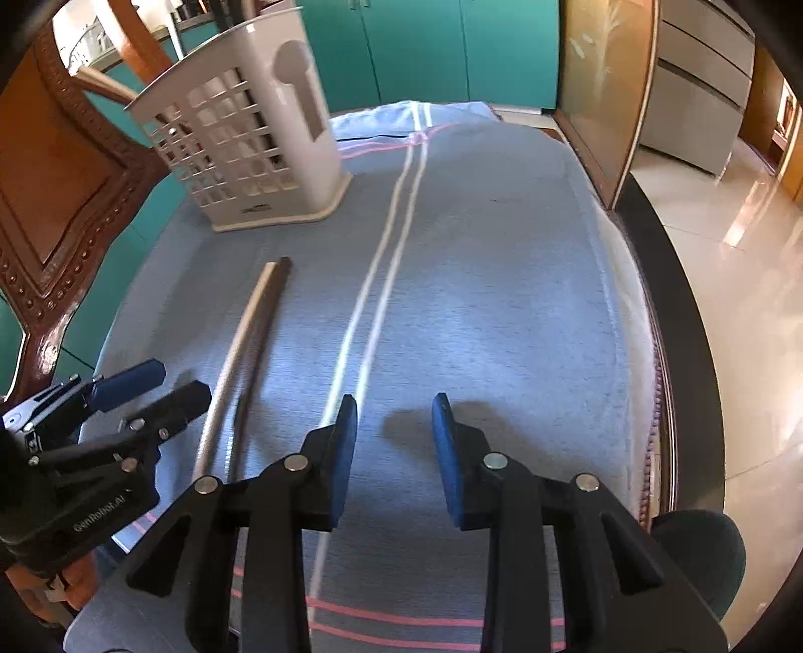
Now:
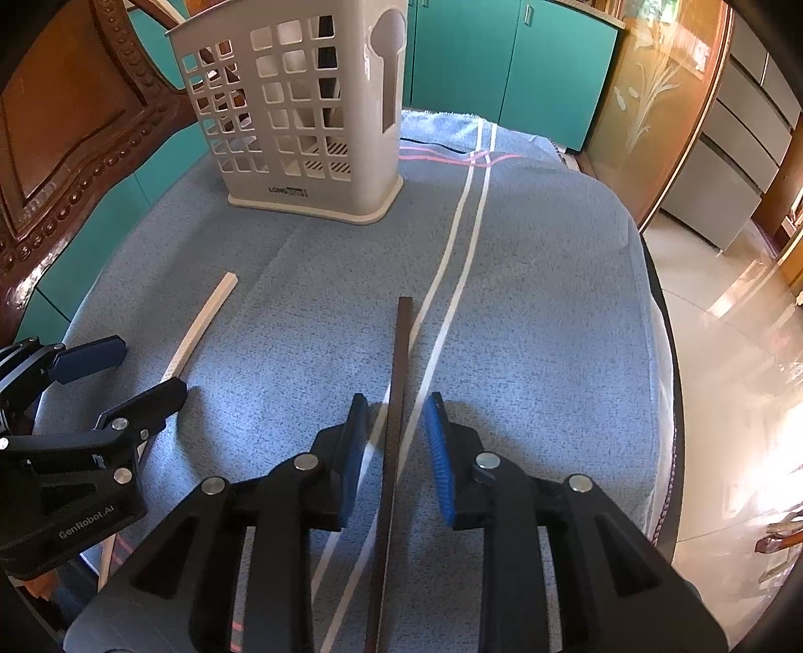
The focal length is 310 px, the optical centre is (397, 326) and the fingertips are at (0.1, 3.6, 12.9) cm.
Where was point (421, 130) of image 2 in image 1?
[366, 127]
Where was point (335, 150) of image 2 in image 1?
[280, 166]
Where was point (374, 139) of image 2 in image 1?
[306, 149]
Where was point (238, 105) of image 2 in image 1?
[198, 150]
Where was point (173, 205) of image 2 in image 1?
[169, 242]
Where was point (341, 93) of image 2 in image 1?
[267, 121]
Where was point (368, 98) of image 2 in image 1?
[289, 118]
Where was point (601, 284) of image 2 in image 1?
[536, 218]
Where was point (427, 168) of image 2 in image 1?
[372, 159]
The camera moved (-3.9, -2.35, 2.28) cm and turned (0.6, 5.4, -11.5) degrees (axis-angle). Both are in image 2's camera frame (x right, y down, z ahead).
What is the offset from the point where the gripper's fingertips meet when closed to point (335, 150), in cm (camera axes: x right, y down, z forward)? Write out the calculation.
Match in image 1: (280, 166)
Lens distortion: too large to triangulate
Depth ≈ 15.1 cm
Right of the camera ≈ -3.5 cm
Down from the camera ≈ -9.8 cm
From the fingertips = (right, down, depth) − fingertips = (-3.5, -9.8, 15.1) − (0.1, 3.6, 12.9) = (-3.6, -13.4, 2.2) cm
Would closing now pinch that exact spot? no
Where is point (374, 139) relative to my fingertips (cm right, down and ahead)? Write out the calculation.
Match in image 1: (306, 149)
Lens distortion: too large to triangulate
Depth ≈ 14.6 cm
Right of the camera ≈ -1.3 cm
Down from the camera ≈ -10.2 cm
From the fingertips = (right, down, depth) − fingertips = (-1.3, -10.2, 14.6) − (0.1, 3.6, 12.9) = (-1.4, -13.8, 1.7) cm
Would closing now pinch that exact spot? no
